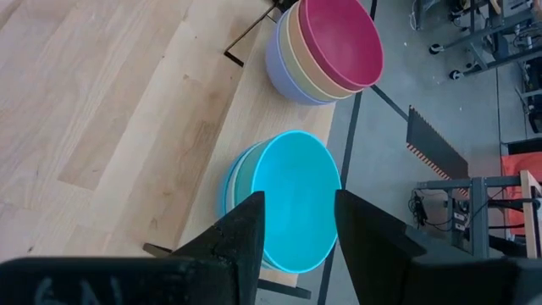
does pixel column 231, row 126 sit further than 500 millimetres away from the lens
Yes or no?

No

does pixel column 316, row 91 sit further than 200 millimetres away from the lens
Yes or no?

Yes

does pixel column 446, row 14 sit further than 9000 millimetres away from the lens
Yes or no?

No

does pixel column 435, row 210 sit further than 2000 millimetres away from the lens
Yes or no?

Yes

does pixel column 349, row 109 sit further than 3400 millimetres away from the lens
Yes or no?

No

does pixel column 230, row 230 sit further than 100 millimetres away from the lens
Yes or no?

No

